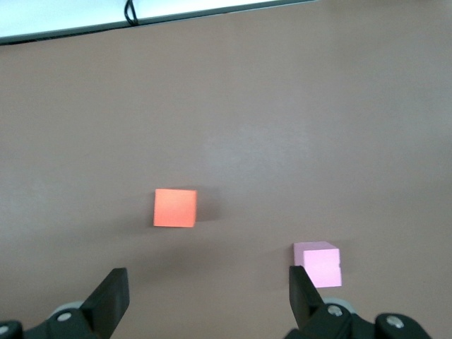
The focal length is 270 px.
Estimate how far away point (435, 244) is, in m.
0.520
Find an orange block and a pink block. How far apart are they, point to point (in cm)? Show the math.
Orange block: pixel (174, 207), depth ≈ 43.8 cm
Pink block: pixel (319, 257), depth ≈ 44.7 cm
Gap in the image plane ≈ 25.0 cm
Depth gap = 44.7 - 43.8 = 0.9 cm
Straight-line distance = sqrt(gap in the image plane^2 + depth gap^2) = sqrt(25.0^2 + 0.9^2) = 25.0 cm
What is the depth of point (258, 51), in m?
0.518
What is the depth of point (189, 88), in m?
0.508
